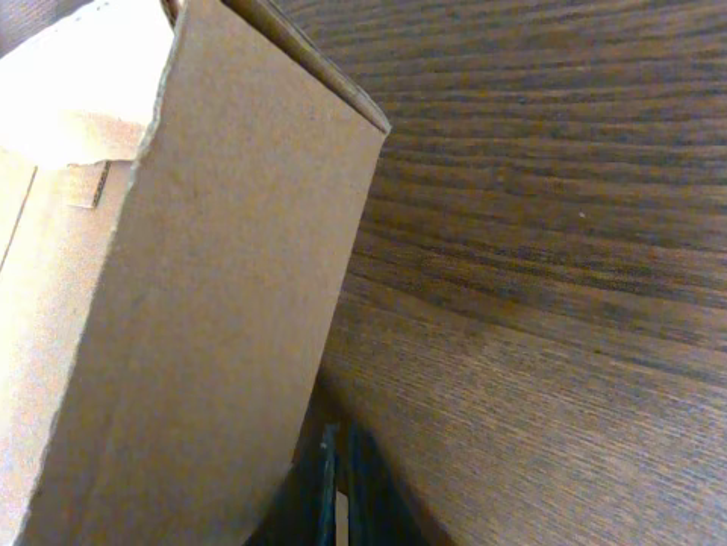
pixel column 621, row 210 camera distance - 0.095 metres
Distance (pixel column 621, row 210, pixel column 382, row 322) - 0.071 metres
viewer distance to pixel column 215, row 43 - 0.062 metres
